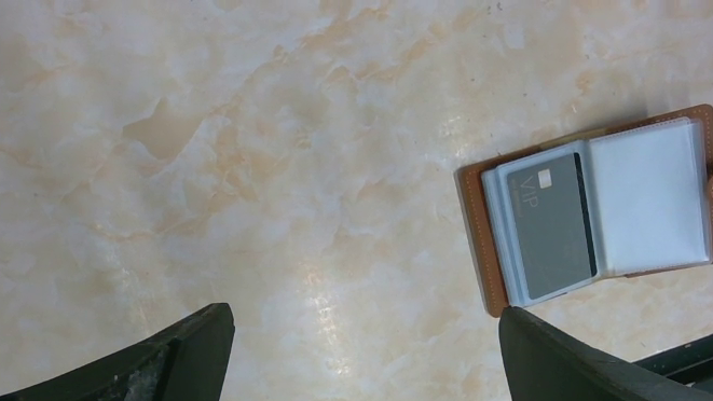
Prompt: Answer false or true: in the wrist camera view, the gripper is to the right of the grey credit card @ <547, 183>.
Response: false

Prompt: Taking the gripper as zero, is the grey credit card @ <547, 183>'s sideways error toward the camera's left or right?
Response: right

